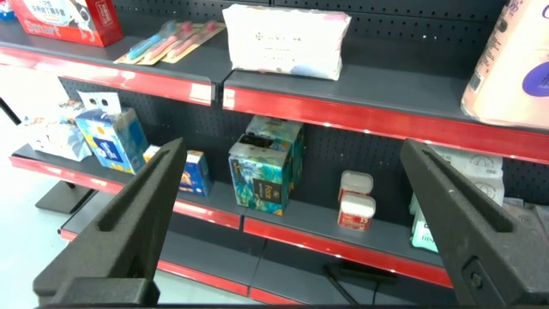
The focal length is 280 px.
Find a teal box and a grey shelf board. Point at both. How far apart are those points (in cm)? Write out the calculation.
Teal box: at (113, 133), depth ≈ 72.7 cm
Grey shelf board: at (204, 67), depth ≈ 51.6 cm
Difference in the image plane ≈ 30.8 cm
Depth difference = 72.7 − 51.6 = 21.1 cm
Total distance = √(difference in the image plane² + depth difference²) = √(30.8² + 21.1²) = 37.3 cm
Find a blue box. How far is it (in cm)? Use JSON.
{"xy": [195, 184], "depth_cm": 74.5}
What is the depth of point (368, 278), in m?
0.942
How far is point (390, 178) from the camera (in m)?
0.820
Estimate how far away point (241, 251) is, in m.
1.016
